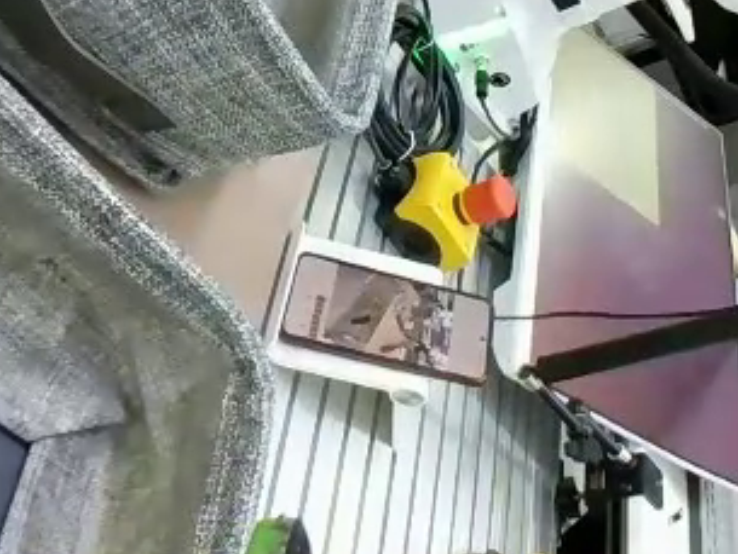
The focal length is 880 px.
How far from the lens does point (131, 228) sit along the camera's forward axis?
9.49 inches

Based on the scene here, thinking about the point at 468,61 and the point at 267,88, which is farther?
the point at 468,61

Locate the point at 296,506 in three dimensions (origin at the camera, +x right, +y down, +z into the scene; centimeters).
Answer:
(-5.2, 15.4, 58.0)

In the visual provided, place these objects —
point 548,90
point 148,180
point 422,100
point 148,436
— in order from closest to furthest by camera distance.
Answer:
point 148,436, point 148,180, point 422,100, point 548,90

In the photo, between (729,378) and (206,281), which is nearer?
(206,281)

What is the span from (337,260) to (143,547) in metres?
0.384

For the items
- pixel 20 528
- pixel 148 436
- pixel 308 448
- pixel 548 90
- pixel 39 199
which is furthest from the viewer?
pixel 548 90

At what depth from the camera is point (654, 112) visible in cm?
118.6

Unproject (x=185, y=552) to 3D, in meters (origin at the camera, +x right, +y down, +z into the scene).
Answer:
(-0.055, 0.079, 0.245)

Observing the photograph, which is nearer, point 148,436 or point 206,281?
point 206,281

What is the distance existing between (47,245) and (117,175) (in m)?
0.090

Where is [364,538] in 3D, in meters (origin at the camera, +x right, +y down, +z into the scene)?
(-0.007, 0.191, 0.625)

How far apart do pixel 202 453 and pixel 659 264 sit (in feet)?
2.821

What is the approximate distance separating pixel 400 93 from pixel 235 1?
0.545 metres

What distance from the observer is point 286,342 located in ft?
1.961

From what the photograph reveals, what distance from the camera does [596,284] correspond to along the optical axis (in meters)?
0.927

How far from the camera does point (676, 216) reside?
3.606 ft

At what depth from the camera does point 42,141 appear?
221mm

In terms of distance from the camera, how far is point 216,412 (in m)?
0.269

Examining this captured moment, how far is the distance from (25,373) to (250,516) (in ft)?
0.298

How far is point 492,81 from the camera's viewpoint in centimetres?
91.4

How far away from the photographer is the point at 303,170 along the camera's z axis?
1.465 feet
